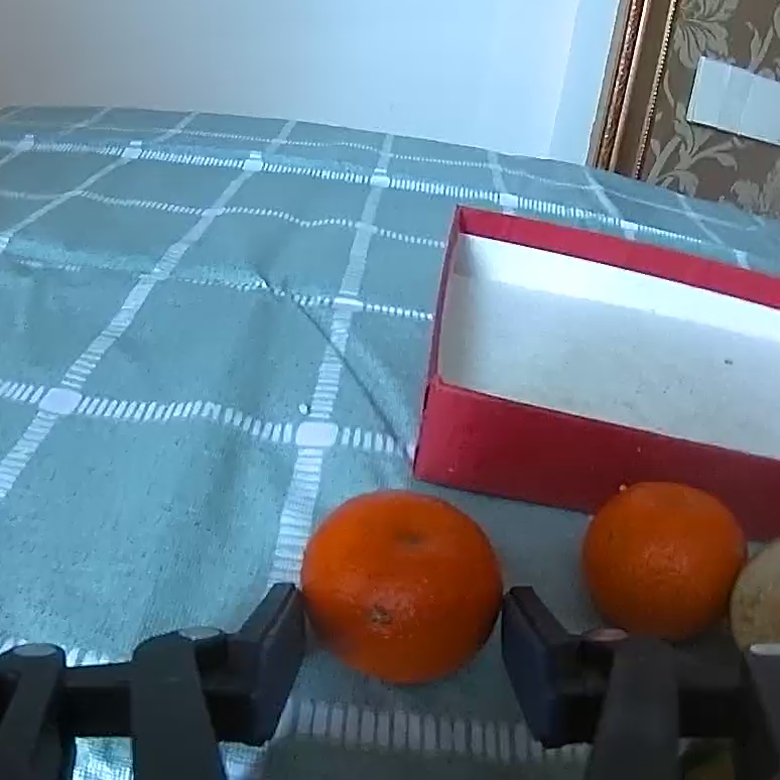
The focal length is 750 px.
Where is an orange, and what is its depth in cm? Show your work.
Position in the image: (402, 573)
Opposite edges: (369, 673), (431, 497)
Size in the image = sqrt((431 - 369)^2 + (673 - 497)^2) = 187 px
Actual size: about 3.8 cm
Distance = focal length * actual size / size in the image = 750 * 3.8 / 187 = 15.2 cm
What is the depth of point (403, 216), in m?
0.45
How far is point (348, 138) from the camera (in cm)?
61.1
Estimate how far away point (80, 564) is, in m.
0.17
